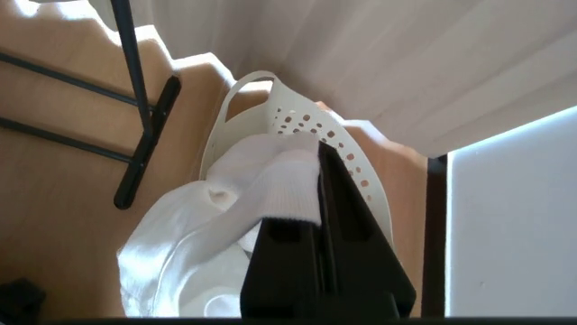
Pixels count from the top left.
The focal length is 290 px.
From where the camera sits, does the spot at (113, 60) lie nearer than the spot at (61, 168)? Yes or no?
No

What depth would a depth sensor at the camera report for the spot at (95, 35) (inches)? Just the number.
33.8

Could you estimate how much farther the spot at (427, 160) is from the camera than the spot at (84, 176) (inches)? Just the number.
16.3

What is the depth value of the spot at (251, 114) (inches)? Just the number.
25.0

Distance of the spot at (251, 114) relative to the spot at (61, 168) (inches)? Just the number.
20.3

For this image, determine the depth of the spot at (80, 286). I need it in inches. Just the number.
26.5

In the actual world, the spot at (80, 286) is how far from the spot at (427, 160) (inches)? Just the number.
46.6

